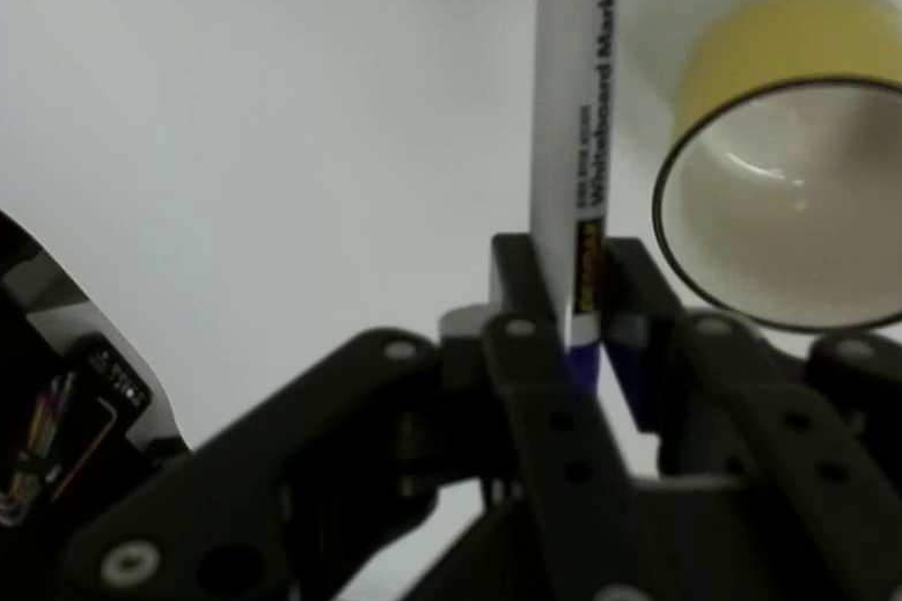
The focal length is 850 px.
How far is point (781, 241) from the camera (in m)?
0.317
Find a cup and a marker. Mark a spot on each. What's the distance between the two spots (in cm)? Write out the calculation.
Cup: pixel (835, 193), depth ≈ 32.6 cm
Marker: pixel (567, 159), depth ≈ 15.3 cm
Difference across the image ≈ 13.3 cm
Depth difference = 32.6 - 15.3 = 17.3 cm
Total distance = sqrt(difference across the image^2 + depth difference^2) = sqrt(13.3^2 + 17.3^2) = 21.8 cm
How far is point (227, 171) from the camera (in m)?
0.441
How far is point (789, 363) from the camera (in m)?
0.128
